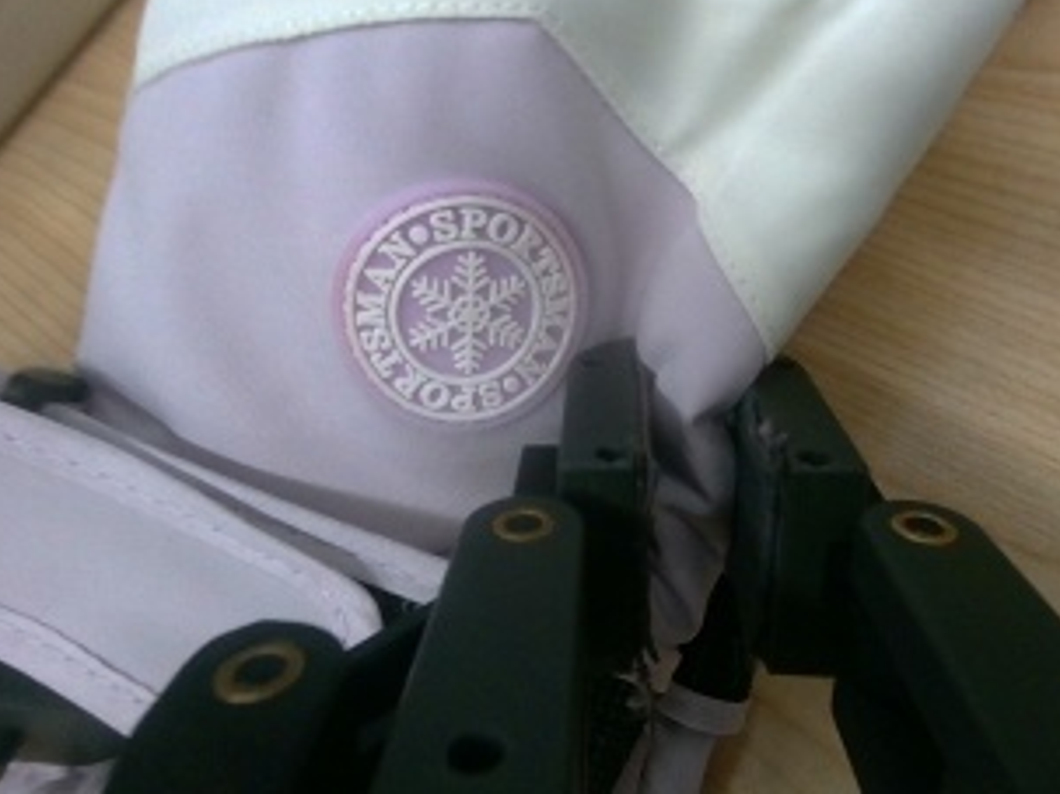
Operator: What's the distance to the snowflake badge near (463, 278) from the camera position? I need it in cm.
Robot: 8.6 centimetres
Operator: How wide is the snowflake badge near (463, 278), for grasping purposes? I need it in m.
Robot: 0.027 metres
